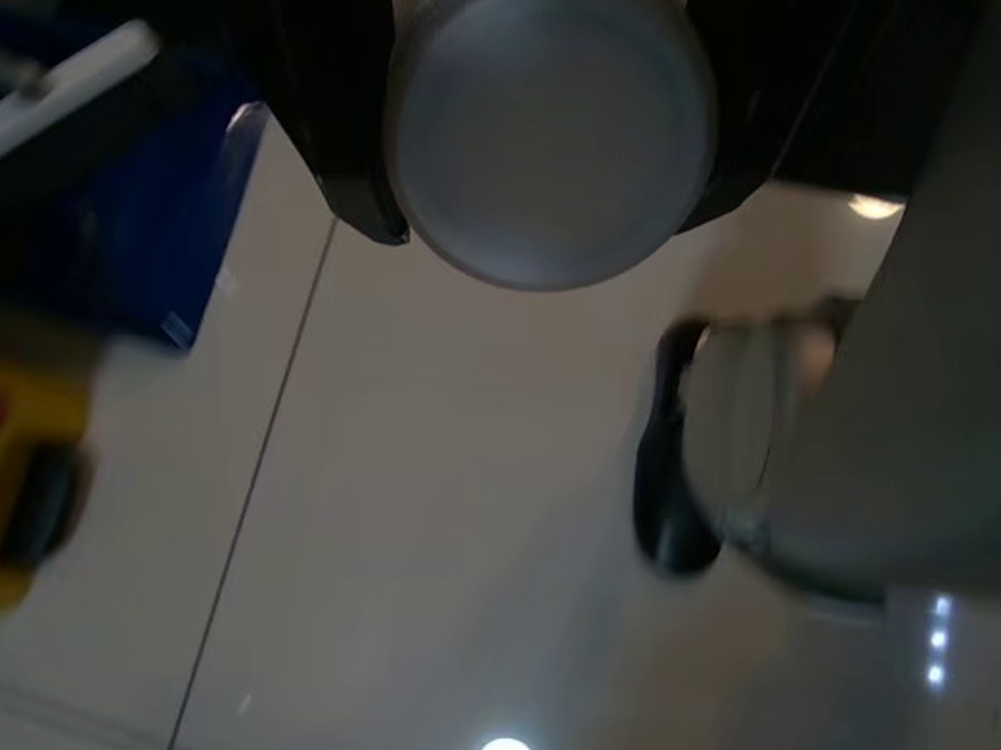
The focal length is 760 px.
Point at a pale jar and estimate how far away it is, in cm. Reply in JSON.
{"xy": [546, 131], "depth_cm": 7.7}
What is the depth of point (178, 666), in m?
0.572
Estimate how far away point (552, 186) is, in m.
0.081
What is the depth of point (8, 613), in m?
0.586
